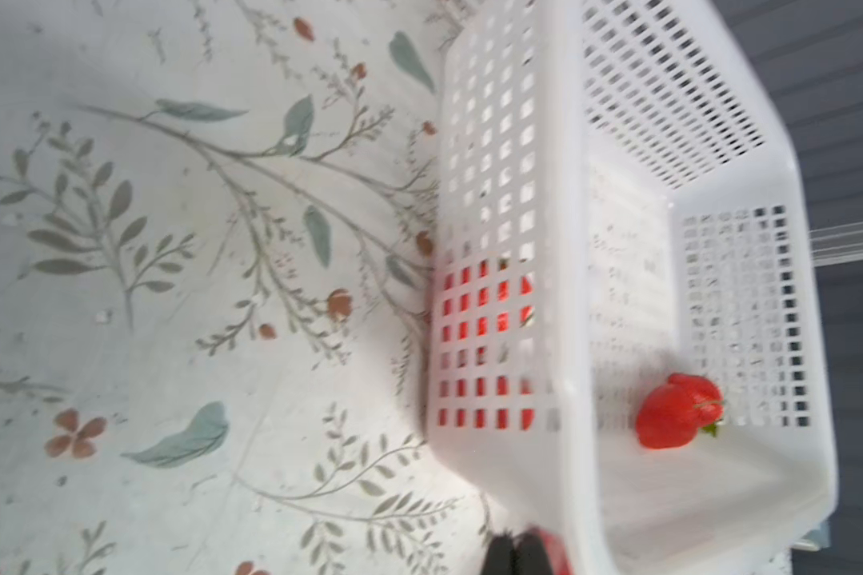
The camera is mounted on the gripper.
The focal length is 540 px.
<question>What distance separates the strawberry @ <665, 422> from the camera? Roughly is fine.</question>
<answer>14 in</answer>
<question>Wider than 0.8 in? I mean the strawberry @ <665, 422>.</question>
<answer>yep</answer>
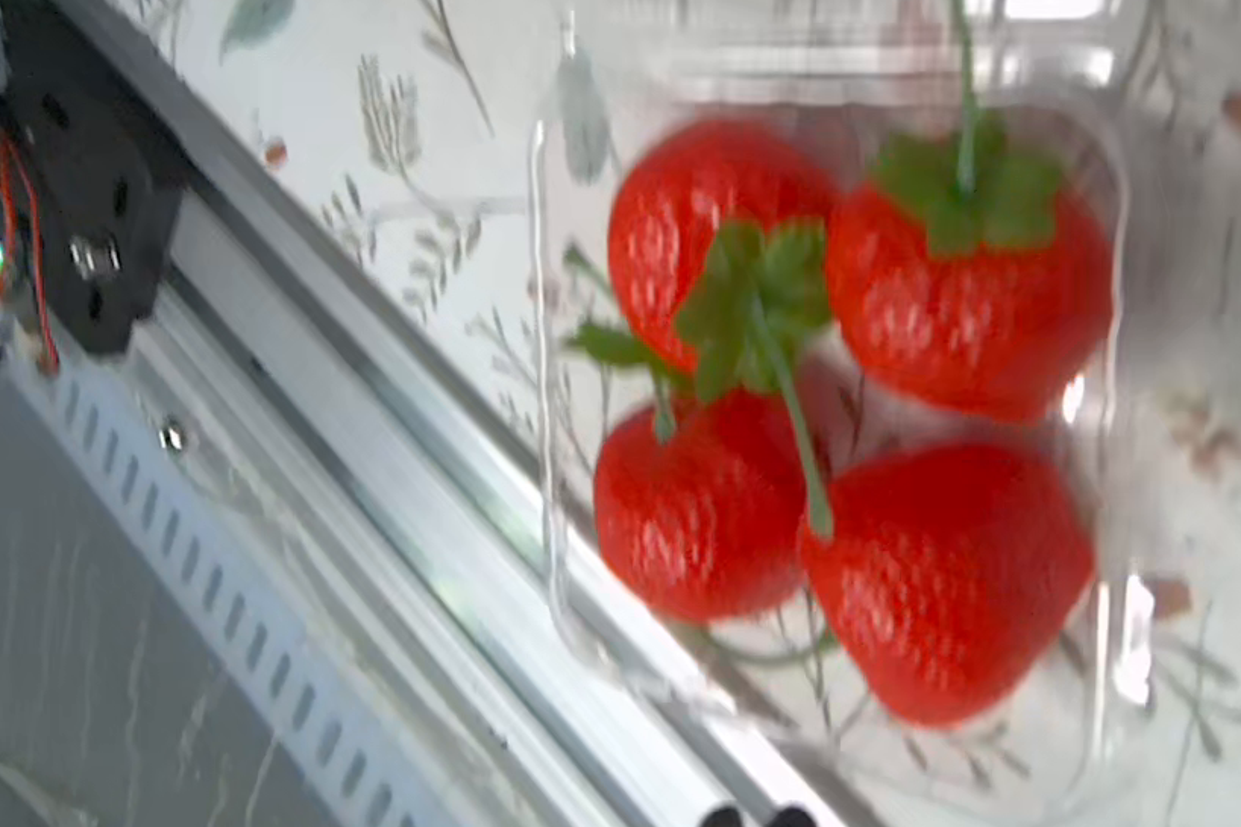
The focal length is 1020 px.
<question>What distance separates the strawberry @ <953, 571> from the camera? Roughly is fine.</question>
<answer>6 in</answer>
